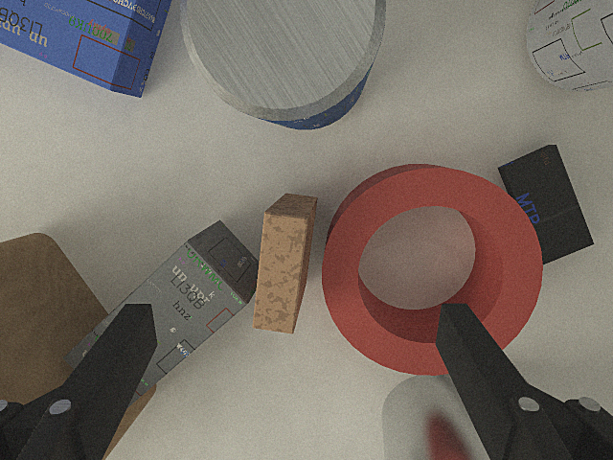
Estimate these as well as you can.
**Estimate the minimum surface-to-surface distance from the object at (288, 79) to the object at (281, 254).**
approx. 40 mm

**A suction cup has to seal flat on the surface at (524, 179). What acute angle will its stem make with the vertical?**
approx. 0 degrees

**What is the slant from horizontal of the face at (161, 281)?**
approx. 0 degrees

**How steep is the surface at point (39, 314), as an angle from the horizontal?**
approx. 90 degrees

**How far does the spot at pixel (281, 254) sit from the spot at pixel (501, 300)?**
approx. 121 mm

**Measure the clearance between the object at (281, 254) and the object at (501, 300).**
approx. 9 mm

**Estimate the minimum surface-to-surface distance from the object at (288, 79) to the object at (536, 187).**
approx. 94 mm

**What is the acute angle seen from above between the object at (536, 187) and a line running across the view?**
approx. 64 degrees

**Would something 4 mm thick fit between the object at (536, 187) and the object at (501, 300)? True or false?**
true

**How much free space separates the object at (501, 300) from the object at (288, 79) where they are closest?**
approx. 40 mm

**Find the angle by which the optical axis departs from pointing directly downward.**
approx. 12 degrees

